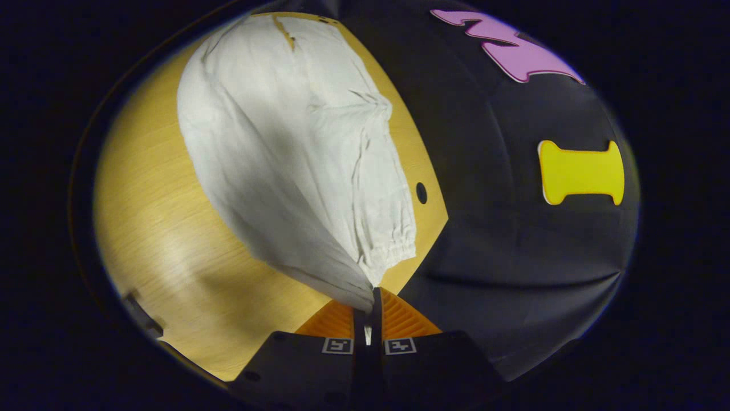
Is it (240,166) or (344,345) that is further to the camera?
(240,166)

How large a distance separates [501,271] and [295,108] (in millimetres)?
741

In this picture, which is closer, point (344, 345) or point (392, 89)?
point (344, 345)

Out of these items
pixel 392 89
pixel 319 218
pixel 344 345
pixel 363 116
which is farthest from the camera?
pixel 392 89

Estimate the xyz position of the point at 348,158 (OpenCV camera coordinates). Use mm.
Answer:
(-25, -82, 245)

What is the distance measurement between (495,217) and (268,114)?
1.934 feet

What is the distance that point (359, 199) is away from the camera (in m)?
0.244

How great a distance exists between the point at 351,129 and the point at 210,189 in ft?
0.712

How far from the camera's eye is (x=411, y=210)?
321 mm

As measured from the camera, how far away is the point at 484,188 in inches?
17.07

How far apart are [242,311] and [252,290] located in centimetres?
3.1

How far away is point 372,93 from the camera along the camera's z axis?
317mm

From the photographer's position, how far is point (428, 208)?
449mm

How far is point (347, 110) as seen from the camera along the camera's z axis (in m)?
0.252

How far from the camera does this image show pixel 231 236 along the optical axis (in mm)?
132

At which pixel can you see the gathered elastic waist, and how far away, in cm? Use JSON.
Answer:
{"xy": [394, 249], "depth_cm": 27.4}

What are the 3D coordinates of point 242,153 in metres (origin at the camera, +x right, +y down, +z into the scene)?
(-0.115, -0.059, 0.134)

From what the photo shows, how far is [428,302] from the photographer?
54.7 centimetres
